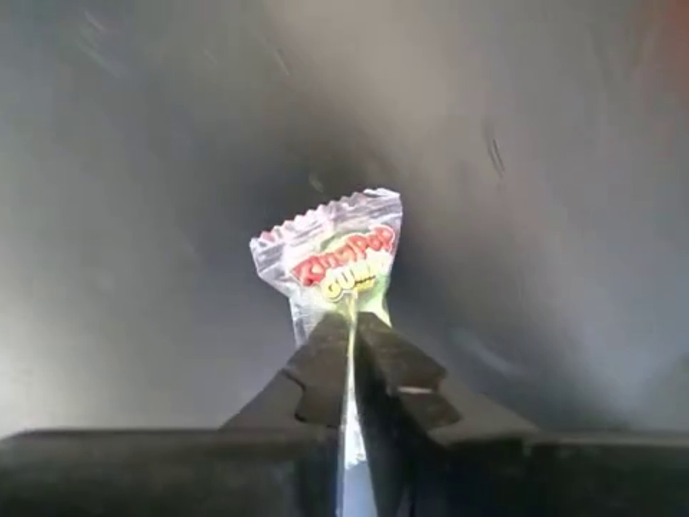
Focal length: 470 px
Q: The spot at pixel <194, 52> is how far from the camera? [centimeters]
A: 12.5 centimeters
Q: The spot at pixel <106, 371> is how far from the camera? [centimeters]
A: 14.4 centimeters
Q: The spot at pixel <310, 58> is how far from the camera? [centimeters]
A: 12.6 centimeters
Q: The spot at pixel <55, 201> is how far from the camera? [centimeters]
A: 13.3 centimeters
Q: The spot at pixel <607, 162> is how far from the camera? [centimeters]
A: 13.4 centimeters
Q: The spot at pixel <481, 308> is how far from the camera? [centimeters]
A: 14.2 centimeters
